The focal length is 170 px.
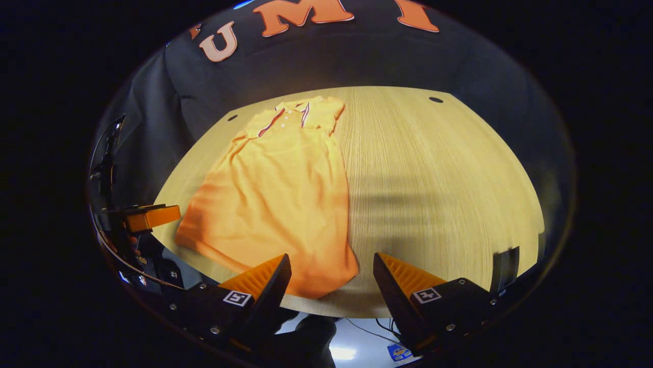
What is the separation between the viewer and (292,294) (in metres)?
0.152

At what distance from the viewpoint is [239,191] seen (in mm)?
263

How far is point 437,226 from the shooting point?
0.175m

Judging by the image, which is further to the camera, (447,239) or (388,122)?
(388,122)

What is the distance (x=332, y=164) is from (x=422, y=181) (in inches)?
5.88

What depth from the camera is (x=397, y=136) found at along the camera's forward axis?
0.301m

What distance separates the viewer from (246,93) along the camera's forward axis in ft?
2.023

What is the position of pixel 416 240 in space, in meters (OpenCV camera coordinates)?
(0.110, 0.073, 0.172)

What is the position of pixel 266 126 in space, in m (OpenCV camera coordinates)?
(-0.170, -0.197, 0.410)

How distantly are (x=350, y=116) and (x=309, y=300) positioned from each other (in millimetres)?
438

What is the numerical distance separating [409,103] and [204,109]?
1.056 metres

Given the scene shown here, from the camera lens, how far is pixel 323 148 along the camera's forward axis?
30.3 centimetres

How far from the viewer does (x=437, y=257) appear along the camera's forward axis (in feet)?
0.493

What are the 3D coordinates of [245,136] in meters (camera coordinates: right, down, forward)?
(-0.224, -0.160, 0.389)

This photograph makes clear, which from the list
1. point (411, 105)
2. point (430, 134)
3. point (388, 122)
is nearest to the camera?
point (430, 134)

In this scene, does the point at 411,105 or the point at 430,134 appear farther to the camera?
the point at 411,105

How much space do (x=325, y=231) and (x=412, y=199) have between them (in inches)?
5.18

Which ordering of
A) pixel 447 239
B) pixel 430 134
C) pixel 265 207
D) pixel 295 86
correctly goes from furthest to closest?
1. pixel 295 86
2. pixel 430 134
3. pixel 265 207
4. pixel 447 239

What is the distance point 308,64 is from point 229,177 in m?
0.595

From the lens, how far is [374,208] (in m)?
0.214

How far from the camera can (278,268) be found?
11.7cm

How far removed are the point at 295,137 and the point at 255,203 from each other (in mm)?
189

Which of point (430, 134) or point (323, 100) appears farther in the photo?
point (323, 100)
